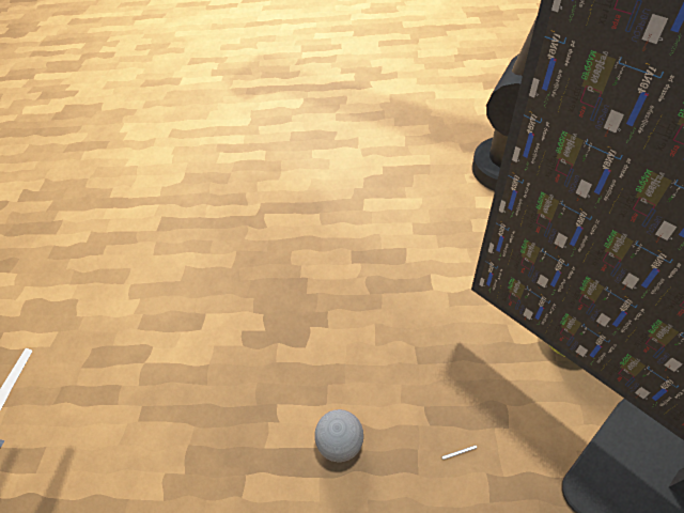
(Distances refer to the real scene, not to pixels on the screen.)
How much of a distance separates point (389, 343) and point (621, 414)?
29.4 cm

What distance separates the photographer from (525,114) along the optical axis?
14.28 inches

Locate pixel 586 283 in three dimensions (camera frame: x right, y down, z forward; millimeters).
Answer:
(215, 24, 419)

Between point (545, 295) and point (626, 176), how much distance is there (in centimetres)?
16.8

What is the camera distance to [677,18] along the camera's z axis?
0.836 feet

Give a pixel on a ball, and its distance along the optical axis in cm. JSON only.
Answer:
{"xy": [339, 435], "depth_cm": 53.7}

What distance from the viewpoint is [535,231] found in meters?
0.427

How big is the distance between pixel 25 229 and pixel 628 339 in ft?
3.109

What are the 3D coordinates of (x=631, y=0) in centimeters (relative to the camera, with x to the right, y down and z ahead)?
(16.2, -14.3, 26.6)

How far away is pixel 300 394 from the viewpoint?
2.067 ft

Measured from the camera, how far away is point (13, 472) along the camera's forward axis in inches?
23.52

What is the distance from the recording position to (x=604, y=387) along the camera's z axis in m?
0.604

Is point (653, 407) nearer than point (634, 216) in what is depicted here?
No

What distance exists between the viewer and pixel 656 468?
53.4 centimetres

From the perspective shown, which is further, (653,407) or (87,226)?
(87,226)

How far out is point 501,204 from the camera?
440mm

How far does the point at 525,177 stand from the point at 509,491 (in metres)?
0.363

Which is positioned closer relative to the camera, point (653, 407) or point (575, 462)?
point (653, 407)
